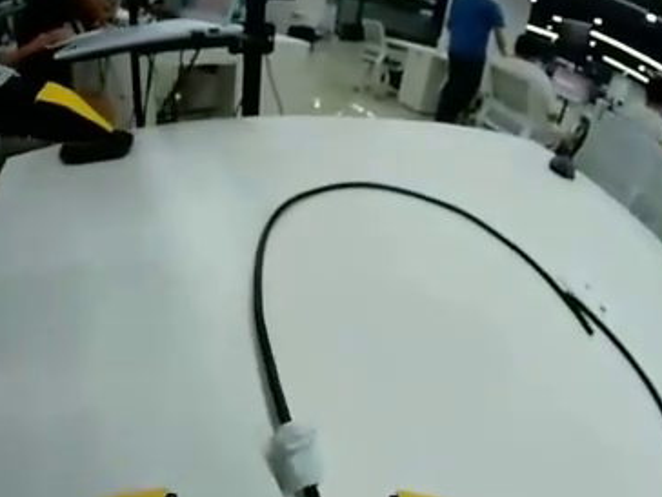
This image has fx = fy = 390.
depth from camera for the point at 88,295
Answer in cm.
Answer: 23.4 centimeters
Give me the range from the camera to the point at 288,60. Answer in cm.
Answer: 180.9 centimeters
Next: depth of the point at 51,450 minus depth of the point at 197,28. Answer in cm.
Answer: -32.0 centimeters
